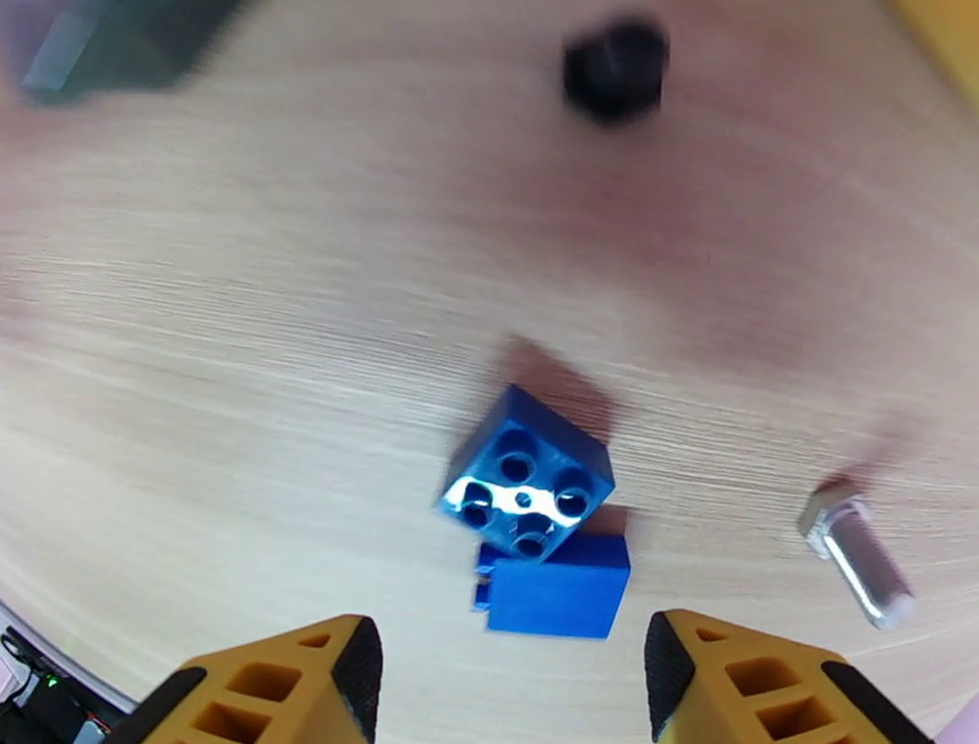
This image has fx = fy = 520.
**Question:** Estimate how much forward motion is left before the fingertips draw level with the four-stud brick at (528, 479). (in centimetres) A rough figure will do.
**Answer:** 4 cm

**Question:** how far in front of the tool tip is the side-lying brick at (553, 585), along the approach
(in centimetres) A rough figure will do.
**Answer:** 4 cm

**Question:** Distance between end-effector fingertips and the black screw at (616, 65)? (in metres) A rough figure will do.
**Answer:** 0.11 m

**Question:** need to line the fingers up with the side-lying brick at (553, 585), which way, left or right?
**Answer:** Right

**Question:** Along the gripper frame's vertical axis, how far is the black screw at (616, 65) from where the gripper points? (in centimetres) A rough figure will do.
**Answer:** Up: 10 cm

